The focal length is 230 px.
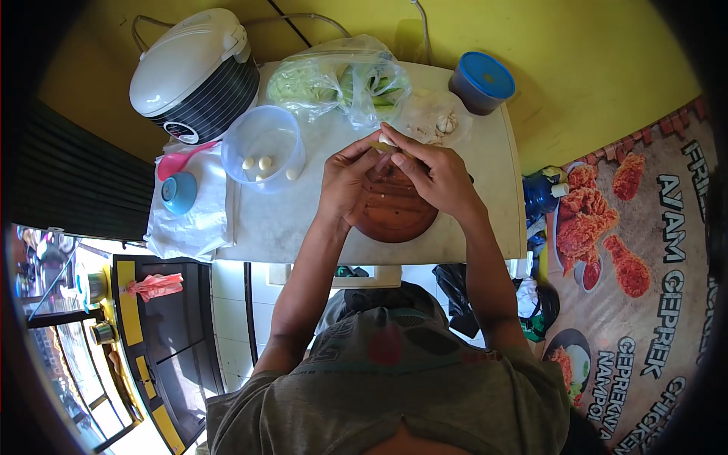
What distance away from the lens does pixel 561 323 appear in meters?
1.036

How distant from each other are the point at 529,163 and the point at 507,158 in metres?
0.971

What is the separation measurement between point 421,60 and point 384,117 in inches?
12.12

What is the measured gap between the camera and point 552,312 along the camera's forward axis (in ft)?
3.604

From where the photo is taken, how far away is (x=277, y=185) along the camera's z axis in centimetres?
43.4

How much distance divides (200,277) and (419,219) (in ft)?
4.294

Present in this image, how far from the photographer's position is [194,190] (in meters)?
0.415

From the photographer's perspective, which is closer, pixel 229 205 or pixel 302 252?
pixel 302 252

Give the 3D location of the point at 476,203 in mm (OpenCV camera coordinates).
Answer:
(145, -27, 287)

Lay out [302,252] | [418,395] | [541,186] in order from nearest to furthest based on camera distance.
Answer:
[418,395], [302,252], [541,186]

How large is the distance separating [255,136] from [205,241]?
248 millimetres

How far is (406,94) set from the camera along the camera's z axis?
43.3 centimetres

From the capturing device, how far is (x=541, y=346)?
1126mm

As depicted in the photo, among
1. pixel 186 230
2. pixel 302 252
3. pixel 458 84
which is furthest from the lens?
pixel 458 84

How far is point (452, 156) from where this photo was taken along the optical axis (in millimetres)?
275

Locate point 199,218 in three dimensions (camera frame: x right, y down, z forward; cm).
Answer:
(-36.7, -1.3, 40.7)

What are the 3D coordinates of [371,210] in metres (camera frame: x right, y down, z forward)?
(0.006, -0.025, 0.426)

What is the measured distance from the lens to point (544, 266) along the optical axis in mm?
1290

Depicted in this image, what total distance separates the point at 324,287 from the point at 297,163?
0.809 feet

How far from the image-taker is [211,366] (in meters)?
1.014

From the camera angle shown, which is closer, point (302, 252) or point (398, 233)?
point (302, 252)

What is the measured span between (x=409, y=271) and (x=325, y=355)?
47.46 inches

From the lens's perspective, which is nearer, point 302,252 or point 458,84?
point 302,252
